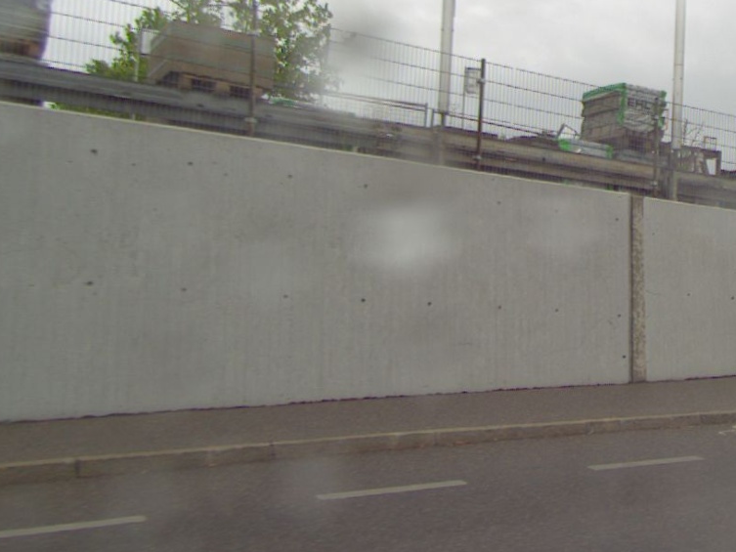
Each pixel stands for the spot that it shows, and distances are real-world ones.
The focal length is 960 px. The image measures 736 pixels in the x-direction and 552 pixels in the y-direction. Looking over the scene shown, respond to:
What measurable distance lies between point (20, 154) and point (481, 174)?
434 cm

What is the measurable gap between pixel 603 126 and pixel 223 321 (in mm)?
5578

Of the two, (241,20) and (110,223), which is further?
(241,20)

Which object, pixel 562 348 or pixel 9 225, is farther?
pixel 562 348

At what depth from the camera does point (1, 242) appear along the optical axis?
836cm

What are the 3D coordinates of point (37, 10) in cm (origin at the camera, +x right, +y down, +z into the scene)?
(-289, -230, 937)

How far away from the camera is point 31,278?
8.43m

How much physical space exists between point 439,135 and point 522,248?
4.99 ft

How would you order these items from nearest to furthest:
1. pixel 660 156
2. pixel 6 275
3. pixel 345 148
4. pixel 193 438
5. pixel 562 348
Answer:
pixel 6 275 < pixel 193 438 < pixel 345 148 < pixel 562 348 < pixel 660 156

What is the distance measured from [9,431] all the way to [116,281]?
1.39 m

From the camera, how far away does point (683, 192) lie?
40.4ft

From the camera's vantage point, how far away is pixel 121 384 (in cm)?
864

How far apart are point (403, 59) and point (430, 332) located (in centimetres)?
276

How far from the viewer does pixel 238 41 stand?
1003cm

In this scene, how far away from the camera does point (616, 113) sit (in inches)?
470

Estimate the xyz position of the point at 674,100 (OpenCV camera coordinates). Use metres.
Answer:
(3.94, -2.18, 11.89)

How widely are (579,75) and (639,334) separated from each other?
300 cm

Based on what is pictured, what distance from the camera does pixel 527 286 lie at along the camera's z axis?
34.0ft

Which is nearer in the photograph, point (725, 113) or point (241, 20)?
point (241, 20)

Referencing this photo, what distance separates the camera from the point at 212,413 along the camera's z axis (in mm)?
8871

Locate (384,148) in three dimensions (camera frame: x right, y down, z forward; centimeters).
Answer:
(20, -122, 979)

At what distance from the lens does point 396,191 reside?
980 centimetres

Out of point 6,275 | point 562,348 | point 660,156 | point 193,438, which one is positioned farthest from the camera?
point 660,156
